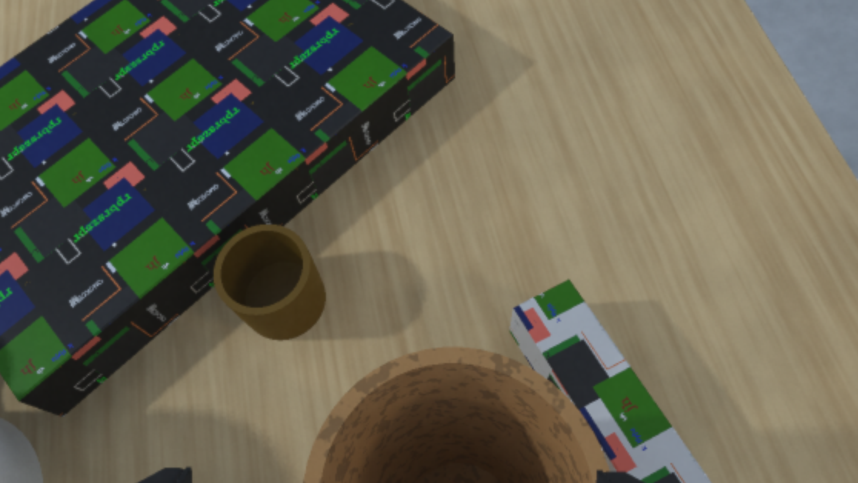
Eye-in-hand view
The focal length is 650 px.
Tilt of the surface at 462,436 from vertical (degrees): 8
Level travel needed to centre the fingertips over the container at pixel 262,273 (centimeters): 12.0
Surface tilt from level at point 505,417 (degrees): 83
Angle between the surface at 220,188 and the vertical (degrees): 90
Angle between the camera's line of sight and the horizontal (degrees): 63
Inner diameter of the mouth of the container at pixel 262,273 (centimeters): 3.6
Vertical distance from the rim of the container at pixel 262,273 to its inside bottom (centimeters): 3.1
